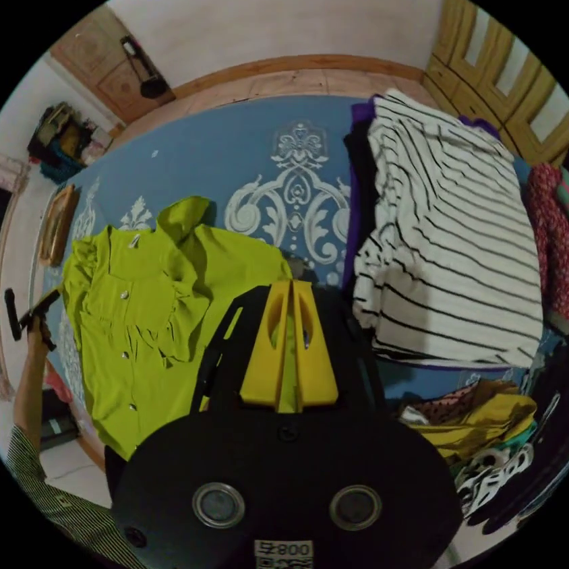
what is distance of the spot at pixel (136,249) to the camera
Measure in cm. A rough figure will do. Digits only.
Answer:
41
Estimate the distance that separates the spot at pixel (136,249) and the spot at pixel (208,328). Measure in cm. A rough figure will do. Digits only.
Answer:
32
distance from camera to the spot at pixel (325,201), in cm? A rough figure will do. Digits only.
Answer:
34
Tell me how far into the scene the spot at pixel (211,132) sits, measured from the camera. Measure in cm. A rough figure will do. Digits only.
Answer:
41
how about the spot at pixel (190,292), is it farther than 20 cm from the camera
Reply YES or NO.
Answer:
YES
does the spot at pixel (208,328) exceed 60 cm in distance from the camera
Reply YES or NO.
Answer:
NO
